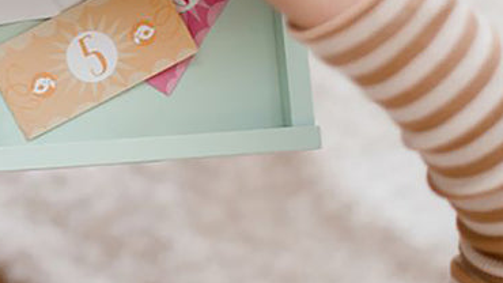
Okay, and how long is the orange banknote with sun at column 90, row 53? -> 3.4 inches, roughly.
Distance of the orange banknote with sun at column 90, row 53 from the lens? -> The camera is 31.8 inches from the orange banknote with sun at column 90, row 53.
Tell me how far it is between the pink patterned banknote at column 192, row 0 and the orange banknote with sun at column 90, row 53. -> It comes to 2.1 inches.
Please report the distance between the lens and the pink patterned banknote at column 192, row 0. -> About 32.2 inches.
